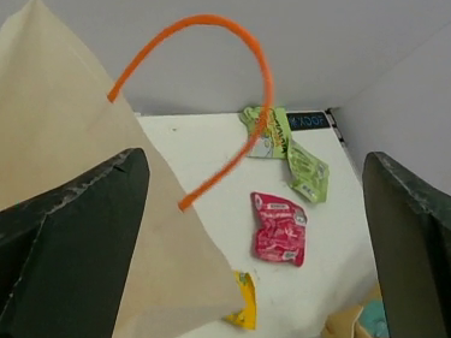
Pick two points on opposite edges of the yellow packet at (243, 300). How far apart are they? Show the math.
True size ≈ 5.9 cm
Edge pixels: (239, 326), (249, 274)
Apparent size = sqrt((249 - 239)^2 + (326 - 274)^2) = 53 px
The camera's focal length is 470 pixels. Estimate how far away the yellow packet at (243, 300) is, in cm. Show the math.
Depth = focal length * true size / apparent size = 470 * 5.9 / 53 = 52.3 cm
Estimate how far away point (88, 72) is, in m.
0.270
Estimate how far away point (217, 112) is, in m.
0.693
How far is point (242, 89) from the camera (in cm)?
67.1
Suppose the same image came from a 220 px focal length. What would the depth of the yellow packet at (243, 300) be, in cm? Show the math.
Depth = focal length * true size / apparent size = 220 * 5.9 / 53 = 24.5 cm
